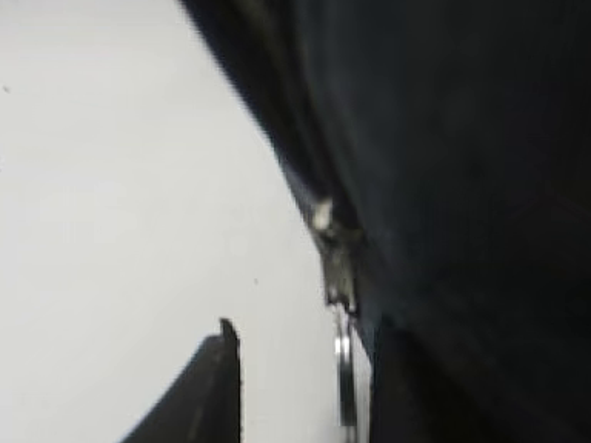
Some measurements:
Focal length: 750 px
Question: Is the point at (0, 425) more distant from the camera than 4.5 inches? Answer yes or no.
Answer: Yes.

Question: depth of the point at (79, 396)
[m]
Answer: Approximately 0.202 metres.

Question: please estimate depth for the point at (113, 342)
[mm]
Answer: Approximately 209 millimetres.

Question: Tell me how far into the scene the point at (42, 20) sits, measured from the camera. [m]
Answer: Approximately 0.297 metres.

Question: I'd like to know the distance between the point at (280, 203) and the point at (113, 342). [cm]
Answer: Approximately 6.1 centimetres.

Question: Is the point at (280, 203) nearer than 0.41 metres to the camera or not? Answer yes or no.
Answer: Yes.

